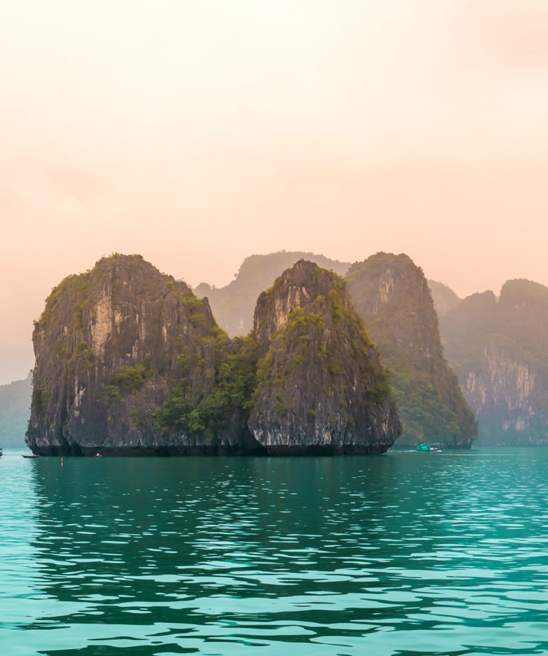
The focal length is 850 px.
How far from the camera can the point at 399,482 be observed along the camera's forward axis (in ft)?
221

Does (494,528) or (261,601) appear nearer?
(261,601)

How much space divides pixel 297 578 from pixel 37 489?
143 ft

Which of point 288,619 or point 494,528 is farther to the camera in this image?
point 494,528

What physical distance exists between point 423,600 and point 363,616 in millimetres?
2297

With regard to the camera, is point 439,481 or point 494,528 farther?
point 439,481

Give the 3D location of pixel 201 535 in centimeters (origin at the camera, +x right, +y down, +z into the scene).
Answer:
(-276, 788, 3216)

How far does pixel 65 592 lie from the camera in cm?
2119

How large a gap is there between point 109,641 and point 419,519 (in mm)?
24099

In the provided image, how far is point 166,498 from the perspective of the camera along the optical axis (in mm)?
50844

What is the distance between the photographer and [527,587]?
2164cm

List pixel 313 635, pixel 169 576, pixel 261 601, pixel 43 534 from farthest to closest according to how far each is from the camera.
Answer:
pixel 43 534
pixel 169 576
pixel 261 601
pixel 313 635

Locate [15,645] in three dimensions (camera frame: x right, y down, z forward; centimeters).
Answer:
(-490, 602, 1608)

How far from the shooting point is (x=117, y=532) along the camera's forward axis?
33.4m

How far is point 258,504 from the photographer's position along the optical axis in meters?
45.7

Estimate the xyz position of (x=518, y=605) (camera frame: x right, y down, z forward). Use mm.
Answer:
(5574, 6336, 19375)

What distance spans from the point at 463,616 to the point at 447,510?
2538cm

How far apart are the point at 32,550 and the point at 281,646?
51.6 ft

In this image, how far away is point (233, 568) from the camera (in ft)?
80.6

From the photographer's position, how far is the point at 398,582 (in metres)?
22.3

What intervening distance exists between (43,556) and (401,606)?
523 inches

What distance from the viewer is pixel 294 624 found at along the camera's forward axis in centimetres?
1741

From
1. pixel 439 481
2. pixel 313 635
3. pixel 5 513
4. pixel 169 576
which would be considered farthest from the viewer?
pixel 439 481
